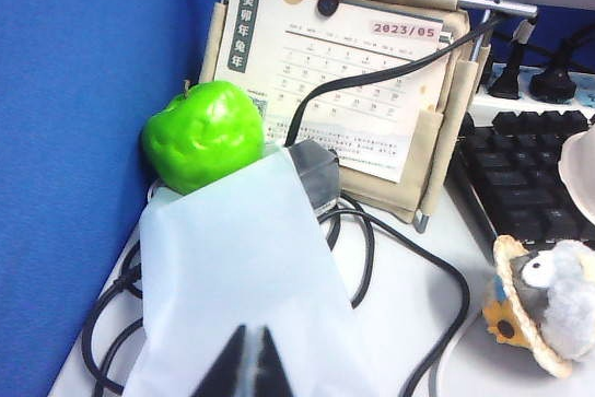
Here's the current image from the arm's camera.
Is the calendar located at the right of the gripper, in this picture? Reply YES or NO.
YES
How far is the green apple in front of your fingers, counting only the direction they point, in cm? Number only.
20.7
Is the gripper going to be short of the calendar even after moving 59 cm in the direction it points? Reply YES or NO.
NO
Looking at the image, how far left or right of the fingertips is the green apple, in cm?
left 5.4
